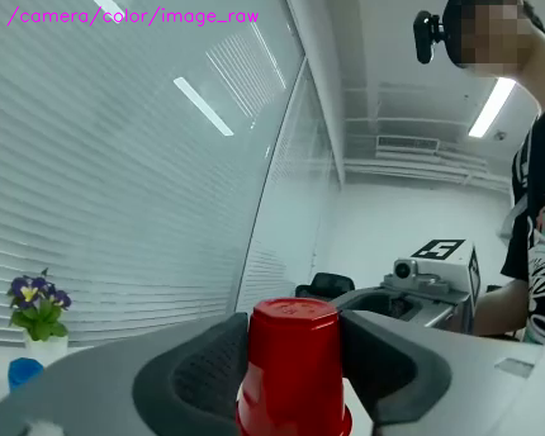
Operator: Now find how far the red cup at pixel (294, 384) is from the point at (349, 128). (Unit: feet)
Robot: 10.7 feet
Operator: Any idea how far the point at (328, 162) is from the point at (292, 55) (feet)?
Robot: 4.1 feet
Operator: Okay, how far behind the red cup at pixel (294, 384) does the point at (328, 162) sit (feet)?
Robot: 6.2 feet
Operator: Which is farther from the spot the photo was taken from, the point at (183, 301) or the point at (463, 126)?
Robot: the point at (463, 126)
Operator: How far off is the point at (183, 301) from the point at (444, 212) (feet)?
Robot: 11.3 feet
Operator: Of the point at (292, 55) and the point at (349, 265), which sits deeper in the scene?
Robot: the point at (349, 265)
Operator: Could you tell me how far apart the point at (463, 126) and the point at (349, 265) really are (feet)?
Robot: 8.7 feet
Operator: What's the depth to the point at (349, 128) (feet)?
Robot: 8.9 feet
